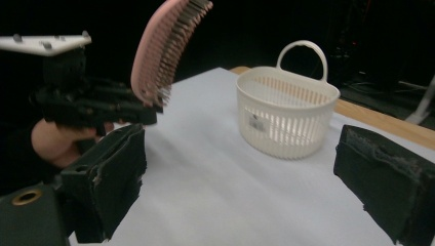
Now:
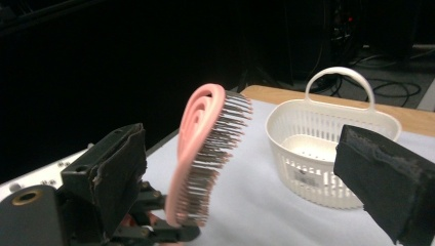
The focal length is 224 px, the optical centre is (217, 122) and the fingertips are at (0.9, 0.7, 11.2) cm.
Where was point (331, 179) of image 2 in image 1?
[277, 125]
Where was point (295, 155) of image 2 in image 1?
[253, 99]
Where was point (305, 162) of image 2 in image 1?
[258, 106]
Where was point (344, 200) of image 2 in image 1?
[283, 149]
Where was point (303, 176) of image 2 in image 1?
[255, 121]
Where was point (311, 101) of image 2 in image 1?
[281, 70]
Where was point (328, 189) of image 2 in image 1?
[273, 134]
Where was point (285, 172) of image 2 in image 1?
[243, 119]
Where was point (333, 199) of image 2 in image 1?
[275, 146]
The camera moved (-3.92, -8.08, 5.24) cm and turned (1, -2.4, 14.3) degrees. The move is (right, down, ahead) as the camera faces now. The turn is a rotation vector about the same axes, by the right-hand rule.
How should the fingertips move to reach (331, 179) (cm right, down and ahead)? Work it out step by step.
Same point in image 1: (277, 125)
Lens distortion: small
Corrected for the turn = (277, 125) rotated by (-1, 2.4, -14.3) degrees = (286, 113)
Shift in y = 113 - 179 = -66 px
Pixels from centre = 113 - 122 = -9 px
Depth = (focal length × move down - pixels from centre × move ahead) / shift = (224 × (-8.08) - (-9) × 5.24) / (-66) = (-1809.92 - (-47.16)) / (-66) = -1762.76 / (-66) = 26.7 cm
Right of the camera ≈ 13.8 cm
Down from the camera ≈ 6.9 cm
Offset = (right, down, depth) - fingertips = (13.8, 6.9, 26.7) - (0.9, 0.7, 11.2) = (12.9, 6.2, 15.5) cm
Would closing now pinch that exact spot? no
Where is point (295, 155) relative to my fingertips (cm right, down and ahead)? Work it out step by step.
Same point in image 1: (253, 99)
Lens distortion: small
Corrected for the turn = (253, 99) rotated by (-1, 2.4, -14.3) degrees = (256, 93)
Shift in y = 93 - 155 = -62 px
Pixels from centre = 93 - 122 = -29 px
Depth = (focal length × move down - pixels from centre × move ahead) / shift = (224 × (-8.08) - (-29) × 5.24) / (-62) = (-1809.92 - (-151.96)) / (-62) = -1657.96 / (-62) = 26.7 cm
Right of the camera ≈ 9.5 cm
Down from the camera ≈ 3.9 cm
Offset = (right, down, depth) - fingertips = (9.5, 3.9, 26.7) - (0.9, 0.7, 11.2) = (8.6, 3.2, 15.5) cm
Would closing now pinch that exact spot? no
